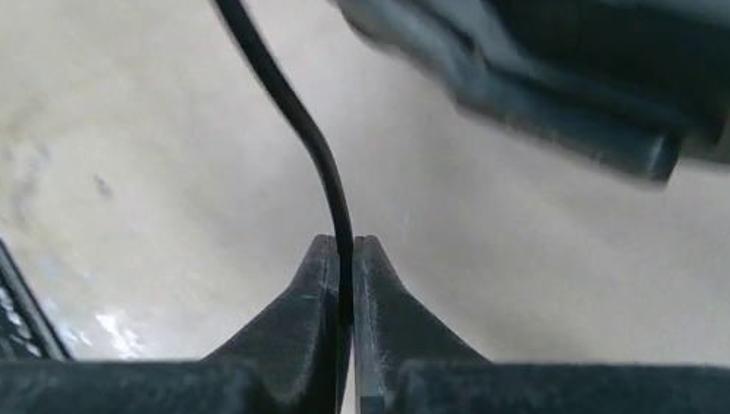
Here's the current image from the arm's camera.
Which is nearest the camera out of point x=689, y=37 and point x=490, y=44? Reply in plain English. -> Of point x=689, y=37 and point x=490, y=44, the lower depth value goes to point x=689, y=37.
How far is point x=112, y=173 beyond point x=305, y=287 as seen from the camera? Reply in plain English. -> Measured from the camera, point x=112, y=173 sits behind point x=305, y=287 by 18.3 cm.
I'm checking: point x=500, y=229 further than 40 cm from the camera? True or false? -> False.
